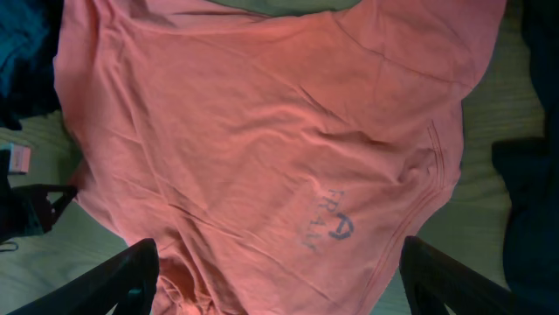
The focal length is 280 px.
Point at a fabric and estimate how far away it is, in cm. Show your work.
Location: (265, 127)
Edge pixels: (84, 157), (459, 157)
Size in the image = 459 - 84 = 375 px
Physical size ~ 56.7 cm
Depth = focal length * physical size / size in the image = 280 * 56.7 / 375 = 42.3 cm
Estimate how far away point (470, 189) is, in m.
0.34
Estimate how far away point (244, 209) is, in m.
0.41
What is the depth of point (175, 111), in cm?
43.3
